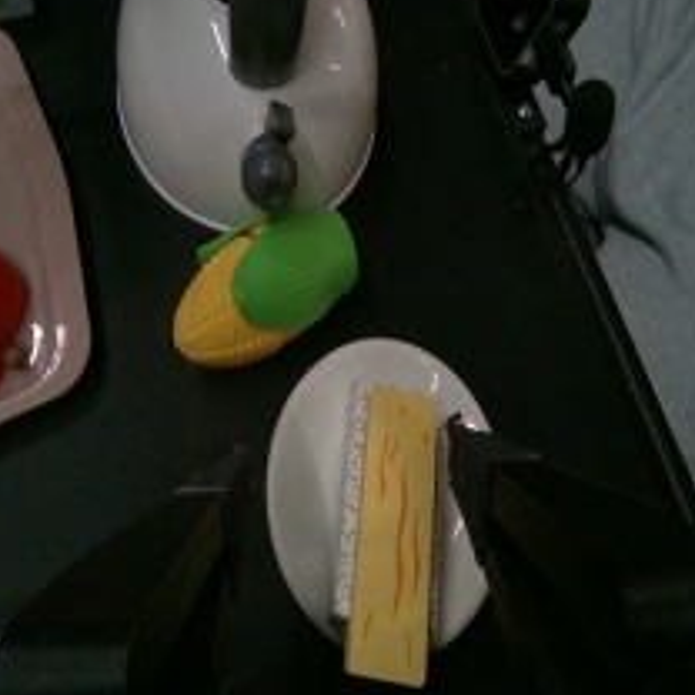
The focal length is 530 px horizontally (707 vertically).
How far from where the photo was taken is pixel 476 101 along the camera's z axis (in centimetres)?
27.6

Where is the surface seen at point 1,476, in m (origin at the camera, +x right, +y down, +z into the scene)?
(-0.125, 0.035, 0.185)

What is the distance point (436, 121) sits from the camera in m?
0.27

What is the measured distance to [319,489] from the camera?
0.646 feet

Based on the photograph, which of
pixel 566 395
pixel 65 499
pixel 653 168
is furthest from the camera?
pixel 653 168

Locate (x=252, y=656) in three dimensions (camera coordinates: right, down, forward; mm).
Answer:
(-34, 83, 183)

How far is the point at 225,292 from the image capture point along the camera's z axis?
185mm

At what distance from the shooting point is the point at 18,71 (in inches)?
8.82

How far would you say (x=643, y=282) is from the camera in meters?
0.34

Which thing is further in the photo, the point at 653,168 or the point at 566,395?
the point at 653,168

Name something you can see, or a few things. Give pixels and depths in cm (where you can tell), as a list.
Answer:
- cheese plate (392, 516)
- kettle (242, 75)
- toy corn (268, 289): 18.3 cm

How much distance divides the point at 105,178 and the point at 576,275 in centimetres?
22.0

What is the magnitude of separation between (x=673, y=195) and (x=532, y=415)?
0.676ft

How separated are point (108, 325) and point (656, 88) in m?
0.38

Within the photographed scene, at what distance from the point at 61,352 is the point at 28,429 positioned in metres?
0.03

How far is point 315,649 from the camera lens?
0.612 feet

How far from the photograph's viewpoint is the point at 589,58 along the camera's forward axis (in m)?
0.38
